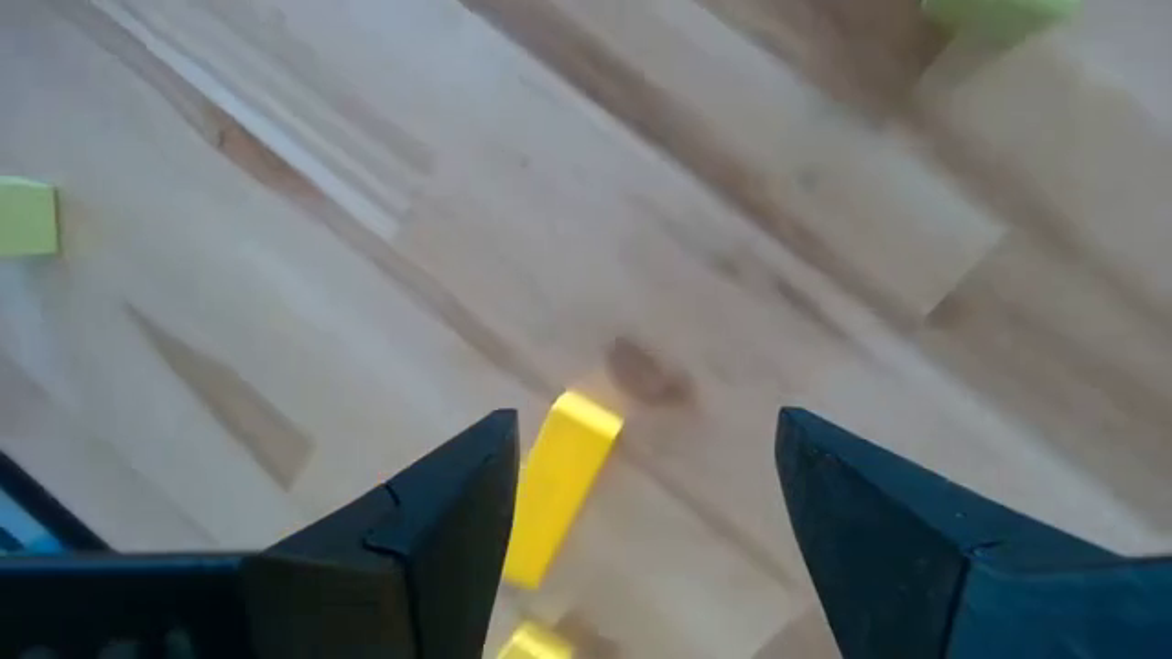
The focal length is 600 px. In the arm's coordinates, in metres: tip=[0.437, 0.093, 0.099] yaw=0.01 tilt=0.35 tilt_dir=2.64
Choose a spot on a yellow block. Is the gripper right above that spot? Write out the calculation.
Yellow block: pixel (579, 429)
Going straight down, the gripper lands at: (717, 331)
Error right in the picture ≈ -0.044 m
Error up in the picture ≈ -0.036 m
Picture right, in the arm's axes = (cos(yaw), sin(yaw)) = (cos(0.01), sin(0.01)) = (1.000, 0.010)
Picture up, in the arm's axes = (-sin(yaw), cos(yaw)) = (-0.010, 1.000)
Move = error right × picture right + error up × picture up = -0.044 × (1.000, 0.010) + (-0.036) × (-0.010, 1.000) = (-0.044, -0.036) m
Goal = tip + move = (0.437, 0.093) + (-0.044, -0.036) = (0.393, 0.057) m
Distance to move = √((-0.044)² + (-0.036)²) = 0.057 m
Lined up (within 0.02 m)? 0.057 ≥ 0.02, so no
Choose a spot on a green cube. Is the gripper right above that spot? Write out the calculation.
Green cube: pixel (26, 194)
Going straight down, the gripper lands at: (717, 331)
Error right in the picture ≈ -0.295 m
Error up in the picture ≈ 0.047 m
Picture right, in the arm's axes = (cos(yaw), sin(yaw)) = (cos(0.01), sin(0.01)) = (1.000, 0.010)
Picture up, in the arm's axes = (-sin(yaw), cos(yaw)) = (-0.010, 1.000)
Move = error right × picture right + error up × picture up = -0.295 × (1.000, 0.010) + 0.047 × (-0.010, 1.000) = (-0.295, 0.044) m
Goal = tip + move = (0.437, 0.093) + (-0.295, 0.044) = (0.142, 0.137) m
Distance to move = √((-0.295)² + 0.044²) = 0.298 m
Lined up (within 0.02 m)? 0.298 ≥ 0.02, so no
